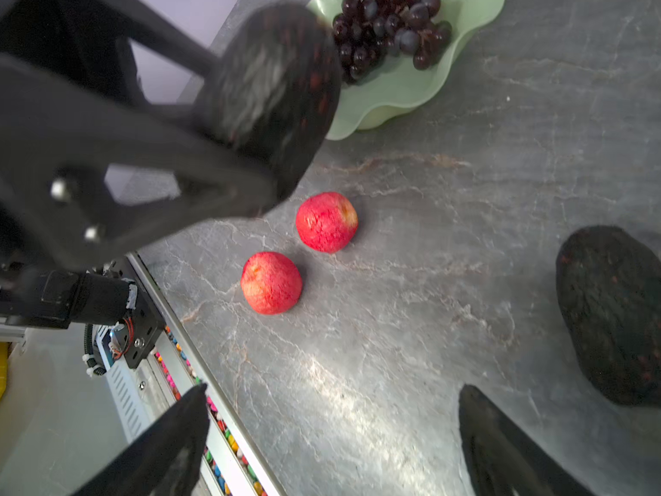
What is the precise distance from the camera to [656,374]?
0.435 ft

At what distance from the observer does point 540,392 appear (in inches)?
7.15

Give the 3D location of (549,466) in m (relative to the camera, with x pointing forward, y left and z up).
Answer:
(0.063, -0.047, -0.044)

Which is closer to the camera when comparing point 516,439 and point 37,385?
point 516,439

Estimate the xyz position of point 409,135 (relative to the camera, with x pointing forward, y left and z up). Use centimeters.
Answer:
(28.2, -7.8, 10.5)

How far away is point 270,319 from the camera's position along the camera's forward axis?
0.304m

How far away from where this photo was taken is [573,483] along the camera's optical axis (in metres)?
0.059

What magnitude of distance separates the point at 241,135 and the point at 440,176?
20.4 centimetres

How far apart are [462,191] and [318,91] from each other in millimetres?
183

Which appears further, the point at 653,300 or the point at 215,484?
the point at 215,484

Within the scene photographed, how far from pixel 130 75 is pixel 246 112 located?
6.4cm

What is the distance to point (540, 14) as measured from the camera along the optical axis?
248 mm

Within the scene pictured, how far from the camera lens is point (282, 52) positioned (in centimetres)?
8.7

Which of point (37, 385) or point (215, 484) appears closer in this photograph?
point (215, 484)

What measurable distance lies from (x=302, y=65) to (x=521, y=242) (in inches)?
7.75

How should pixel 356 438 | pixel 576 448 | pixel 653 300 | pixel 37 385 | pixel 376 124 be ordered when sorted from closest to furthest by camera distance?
pixel 653 300, pixel 576 448, pixel 356 438, pixel 376 124, pixel 37 385

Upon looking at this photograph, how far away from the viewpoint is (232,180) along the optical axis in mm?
104

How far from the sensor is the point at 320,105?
0.339 ft

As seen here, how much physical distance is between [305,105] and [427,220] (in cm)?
17.9

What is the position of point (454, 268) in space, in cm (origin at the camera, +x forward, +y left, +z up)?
(22.7, -9.8, -1.5)

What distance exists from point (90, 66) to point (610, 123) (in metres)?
0.306

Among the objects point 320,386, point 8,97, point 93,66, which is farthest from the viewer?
point 320,386

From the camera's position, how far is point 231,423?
0.292 m
